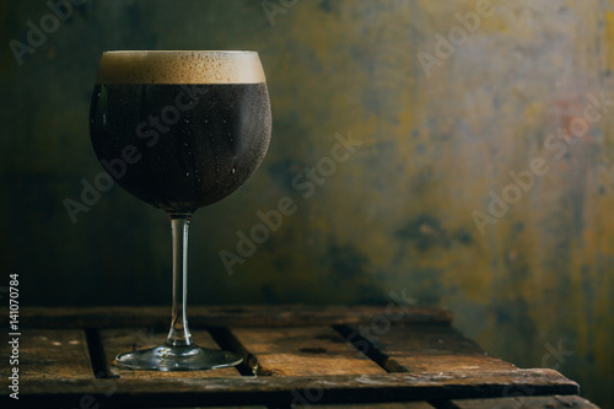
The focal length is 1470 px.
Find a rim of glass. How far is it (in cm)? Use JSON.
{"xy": [179, 52], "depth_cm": 87.8}
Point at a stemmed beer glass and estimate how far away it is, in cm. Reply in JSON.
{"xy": [181, 155], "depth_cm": 87.5}
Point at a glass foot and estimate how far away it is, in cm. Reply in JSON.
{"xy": [177, 359], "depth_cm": 89.7}
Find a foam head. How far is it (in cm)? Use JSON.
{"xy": [181, 68], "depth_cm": 87.5}
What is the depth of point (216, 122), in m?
0.877
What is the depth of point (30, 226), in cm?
109.9
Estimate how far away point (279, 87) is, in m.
1.121
